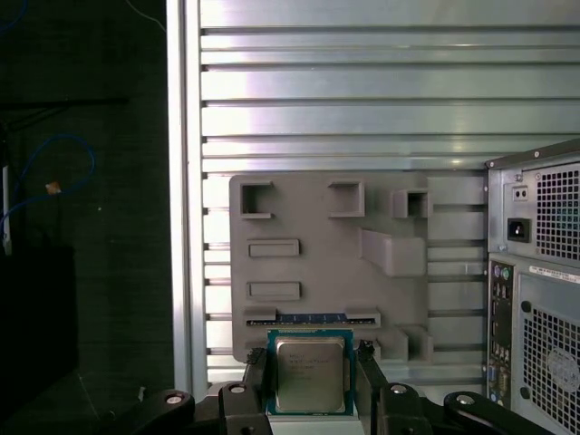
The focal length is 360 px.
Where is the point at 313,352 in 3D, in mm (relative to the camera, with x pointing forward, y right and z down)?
(149, 10, 54)

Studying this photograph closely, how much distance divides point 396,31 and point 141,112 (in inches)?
42.17

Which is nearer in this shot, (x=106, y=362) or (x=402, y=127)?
(x=402, y=127)

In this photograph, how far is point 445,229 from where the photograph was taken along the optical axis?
1.327 feet

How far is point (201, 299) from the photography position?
40.7 centimetres

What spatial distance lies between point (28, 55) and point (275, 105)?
131.0 cm

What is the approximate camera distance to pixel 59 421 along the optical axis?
1302mm

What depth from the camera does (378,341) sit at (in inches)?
15.63

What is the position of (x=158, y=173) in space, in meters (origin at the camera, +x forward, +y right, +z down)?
(1.253, -0.456, -0.171)

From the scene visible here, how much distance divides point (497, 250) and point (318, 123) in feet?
0.794

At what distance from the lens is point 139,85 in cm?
124.0

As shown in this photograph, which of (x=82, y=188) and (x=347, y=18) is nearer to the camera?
(x=347, y=18)

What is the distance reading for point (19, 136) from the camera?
1.247m

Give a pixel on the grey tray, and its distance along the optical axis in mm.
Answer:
(308, 227), 397 mm

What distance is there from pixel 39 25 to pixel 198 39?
4.066 ft

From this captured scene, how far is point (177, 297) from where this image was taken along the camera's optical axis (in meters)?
0.405

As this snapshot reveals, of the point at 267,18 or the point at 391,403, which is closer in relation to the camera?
the point at 391,403

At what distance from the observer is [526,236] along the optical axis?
0.350m

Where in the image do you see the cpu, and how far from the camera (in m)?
[308,375], 0.148 m
